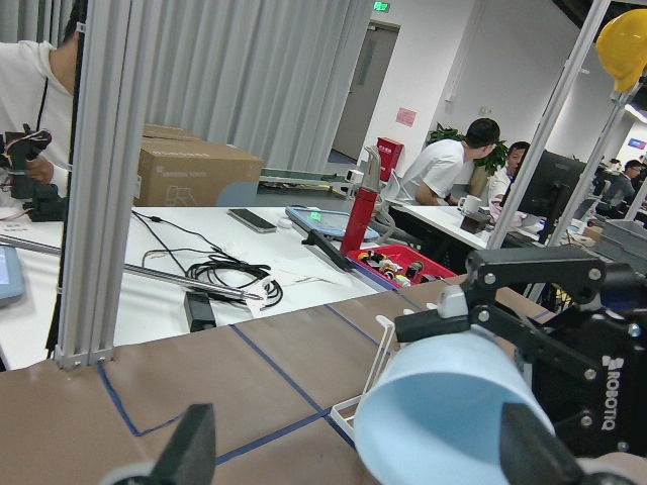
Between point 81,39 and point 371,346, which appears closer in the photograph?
point 81,39

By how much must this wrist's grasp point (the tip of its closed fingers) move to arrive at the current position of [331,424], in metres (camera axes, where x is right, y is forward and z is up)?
(-0.007, 0.494, -0.198)

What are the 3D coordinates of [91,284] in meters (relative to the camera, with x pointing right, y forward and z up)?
(-0.285, 0.564, -0.051)

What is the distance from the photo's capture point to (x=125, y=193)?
0.549m

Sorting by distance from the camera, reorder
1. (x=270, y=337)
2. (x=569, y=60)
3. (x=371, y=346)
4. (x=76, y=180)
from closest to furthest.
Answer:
1. (x=76, y=180)
2. (x=270, y=337)
3. (x=371, y=346)
4. (x=569, y=60)

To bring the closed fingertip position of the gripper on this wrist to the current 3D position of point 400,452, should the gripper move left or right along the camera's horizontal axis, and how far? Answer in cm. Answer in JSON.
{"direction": "right", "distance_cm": 2.3}

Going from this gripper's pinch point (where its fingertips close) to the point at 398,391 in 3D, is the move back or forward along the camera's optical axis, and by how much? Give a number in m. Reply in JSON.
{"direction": "forward", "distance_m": 0.062}

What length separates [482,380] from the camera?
0.686 feet

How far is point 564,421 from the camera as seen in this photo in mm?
244

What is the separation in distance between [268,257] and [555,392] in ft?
3.560

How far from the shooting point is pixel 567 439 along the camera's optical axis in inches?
9.64

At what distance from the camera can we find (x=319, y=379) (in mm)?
742

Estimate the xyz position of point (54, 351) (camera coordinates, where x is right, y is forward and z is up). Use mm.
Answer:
(-353, 602, -141)

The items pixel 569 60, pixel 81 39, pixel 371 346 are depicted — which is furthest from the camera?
pixel 569 60

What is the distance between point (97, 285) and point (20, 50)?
1.024 m

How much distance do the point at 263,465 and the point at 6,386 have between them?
12.48 inches

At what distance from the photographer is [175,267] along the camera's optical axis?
3.575 ft

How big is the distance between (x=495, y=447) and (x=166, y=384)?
0.517 metres

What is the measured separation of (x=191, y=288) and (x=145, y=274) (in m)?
0.095

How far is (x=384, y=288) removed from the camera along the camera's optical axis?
4.292ft

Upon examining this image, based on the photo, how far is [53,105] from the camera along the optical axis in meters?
1.299

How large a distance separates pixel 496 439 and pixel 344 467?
0.425m

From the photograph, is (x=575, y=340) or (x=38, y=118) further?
(x=38, y=118)

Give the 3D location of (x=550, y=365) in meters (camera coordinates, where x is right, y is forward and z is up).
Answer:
(0.115, 0.241, -0.064)

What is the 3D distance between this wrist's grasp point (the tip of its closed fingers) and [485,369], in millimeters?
65

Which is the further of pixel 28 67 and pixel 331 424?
pixel 28 67

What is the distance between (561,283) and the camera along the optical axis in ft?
0.785
